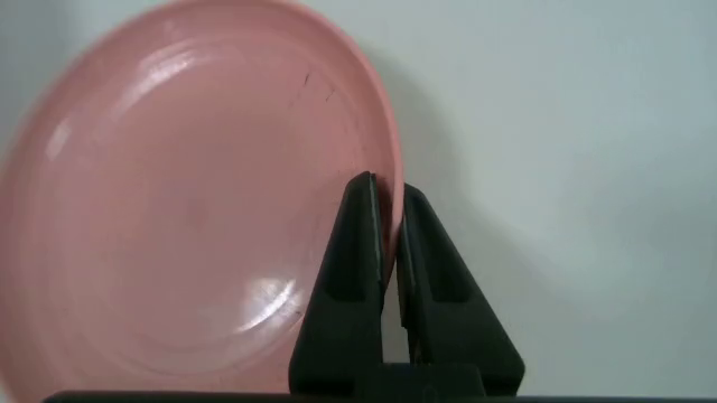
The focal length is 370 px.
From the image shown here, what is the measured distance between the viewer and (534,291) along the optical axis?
16.0 cm

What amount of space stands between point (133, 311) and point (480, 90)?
0.200 metres

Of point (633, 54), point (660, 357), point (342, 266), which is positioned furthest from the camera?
point (633, 54)

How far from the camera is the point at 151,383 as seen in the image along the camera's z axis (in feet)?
0.495

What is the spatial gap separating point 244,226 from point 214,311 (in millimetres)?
39

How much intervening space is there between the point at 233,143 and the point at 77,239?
0.086m

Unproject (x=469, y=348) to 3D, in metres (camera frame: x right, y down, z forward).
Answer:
(0.022, 0.030, 0.072)

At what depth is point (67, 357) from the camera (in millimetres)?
153

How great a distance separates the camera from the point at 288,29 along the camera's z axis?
0.154 meters

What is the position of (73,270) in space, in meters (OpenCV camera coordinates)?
(-0.130, 0.034, 0.167)

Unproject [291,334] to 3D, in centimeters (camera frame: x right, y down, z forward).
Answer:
(-2.6, 5.4, 14.5)

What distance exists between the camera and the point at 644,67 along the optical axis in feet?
0.629

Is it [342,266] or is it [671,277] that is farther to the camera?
[671,277]

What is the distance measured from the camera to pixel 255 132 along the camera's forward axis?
164 millimetres

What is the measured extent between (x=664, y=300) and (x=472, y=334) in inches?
5.42

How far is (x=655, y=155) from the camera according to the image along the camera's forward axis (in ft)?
0.580

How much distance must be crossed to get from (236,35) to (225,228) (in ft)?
0.288

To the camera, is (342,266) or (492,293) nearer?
(342,266)

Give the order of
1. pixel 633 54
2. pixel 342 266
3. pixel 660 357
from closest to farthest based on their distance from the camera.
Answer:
pixel 342 266
pixel 660 357
pixel 633 54

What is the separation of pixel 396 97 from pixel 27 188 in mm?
181

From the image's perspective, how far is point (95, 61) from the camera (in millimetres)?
170

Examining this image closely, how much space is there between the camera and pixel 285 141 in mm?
160

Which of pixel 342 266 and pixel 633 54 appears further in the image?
pixel 633 54
